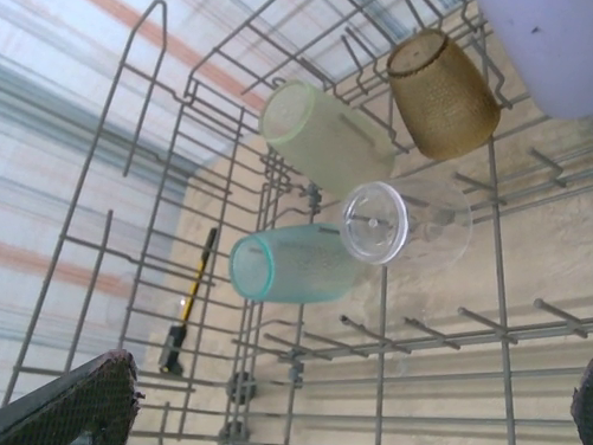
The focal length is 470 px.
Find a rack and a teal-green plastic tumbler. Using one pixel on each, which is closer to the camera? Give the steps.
Rack: at (265, 402), depth ≈ 50.4 cm
Teal-green plastic tumbler: at (295, 264), depth ≈ 38.9 cm
Depths: 38.9 < 50.4
Closer: teal-green plastic tumbler
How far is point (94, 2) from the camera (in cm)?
61.5
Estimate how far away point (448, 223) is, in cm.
33.4
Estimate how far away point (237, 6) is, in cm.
60.2
